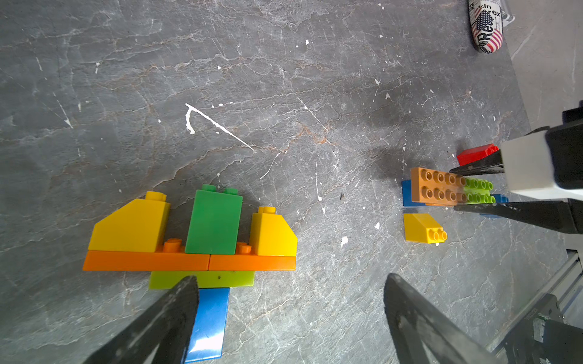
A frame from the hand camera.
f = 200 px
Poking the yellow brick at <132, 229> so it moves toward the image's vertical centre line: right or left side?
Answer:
left
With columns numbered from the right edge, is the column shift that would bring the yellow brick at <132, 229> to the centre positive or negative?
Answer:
negative
